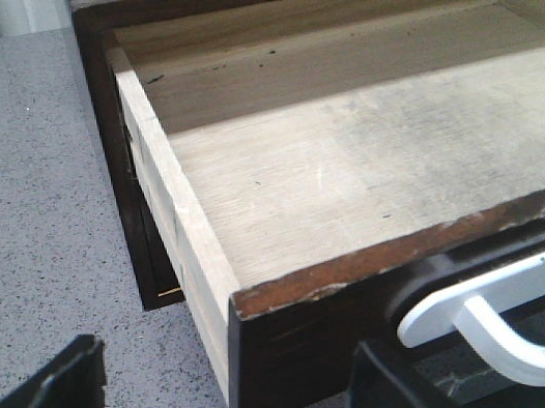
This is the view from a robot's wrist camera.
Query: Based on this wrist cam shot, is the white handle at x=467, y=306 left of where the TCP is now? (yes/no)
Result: No
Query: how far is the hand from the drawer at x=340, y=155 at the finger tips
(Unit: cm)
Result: 19.7 cm away.
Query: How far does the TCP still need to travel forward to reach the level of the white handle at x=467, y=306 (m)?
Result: 0.046 m along the approach axis.
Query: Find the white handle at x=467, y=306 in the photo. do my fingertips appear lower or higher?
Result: In the photo, the fingertips appear lower than the white handle at x=467, y=306.
